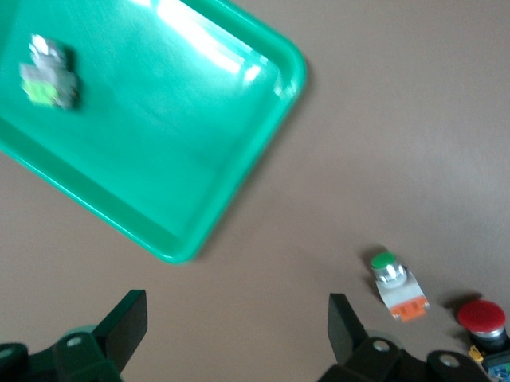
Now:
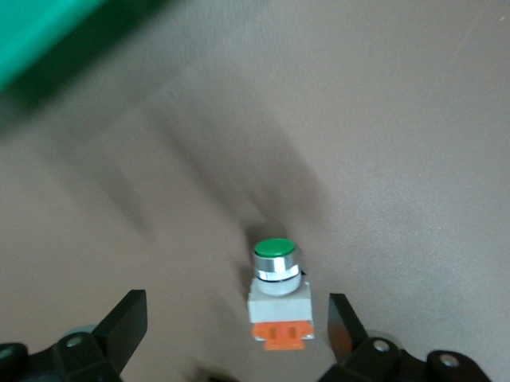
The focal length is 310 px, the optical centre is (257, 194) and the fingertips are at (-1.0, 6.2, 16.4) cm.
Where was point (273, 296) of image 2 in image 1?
[394, 288]
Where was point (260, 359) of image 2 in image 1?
[401, 328]
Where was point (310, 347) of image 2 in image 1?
[429, 311]
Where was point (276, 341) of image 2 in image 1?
[407, 313]
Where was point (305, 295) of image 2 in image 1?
[413, 281]
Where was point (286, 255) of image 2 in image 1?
[392, 263]
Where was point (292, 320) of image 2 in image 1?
[411, 298]
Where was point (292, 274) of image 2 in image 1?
[400, 272]
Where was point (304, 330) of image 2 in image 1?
[422, 301]
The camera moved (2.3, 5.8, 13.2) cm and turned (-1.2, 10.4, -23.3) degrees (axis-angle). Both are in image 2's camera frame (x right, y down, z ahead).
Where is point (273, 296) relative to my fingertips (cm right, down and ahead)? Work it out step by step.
Match in image 1: (394, 288)
Lens distortion: small
Without the rotation = (394, 288) rotated by (1.2, -10.4, 23.3) degrees = (289, 310)
Shift in x = 289 - 273 = 16 px
Pixels from centre = 289 - 257 = 32 px
Depth = (focal length * move right - pixels from centre * move ahead) / shift = (310 * 2.3 - 32 * 13.2) / 16 = (713 - 422.4) / 16 = 290.6 / 16 = 18.2 cm
Right of the camera = (x - centre x) * depth / focal length = (273 - 257) * 18.2 / 310 = 0.9 cm
Down from the camera = (y - centre y) * depth / focal length = (296 - 194) * 18.2 / 310 = 6.0 cm
Offset = (right, down, depth) - fingertips = (0.9, 6.0, 18.2) - (-1.0, 6.2, 16.4) = (1.9, -0.2, 1.8) cm
Between the fingers? no
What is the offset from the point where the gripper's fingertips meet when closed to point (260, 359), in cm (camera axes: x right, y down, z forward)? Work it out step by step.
Match in image 1: (401, 328)
Lens distortion: small, but there's too little parallax to triangulate reliably
Depth: about 22.2 cm
Right of the camera = (x - centre x) * depth / focal length = (260 - 257) * 22.2 / 310 = 0.2 cm
Down from the camera = (y - centre y) * depth / focal length = (359 - 194) * 22.2 / 310 = 11.8 cm
Offset = (right, down, depth) - fingertips = (0.2, 11.8, 22.2) - (-1.0, 6.2, 16.4) = (1.2, 5.6, 5.8) cm
Between the fingers? no
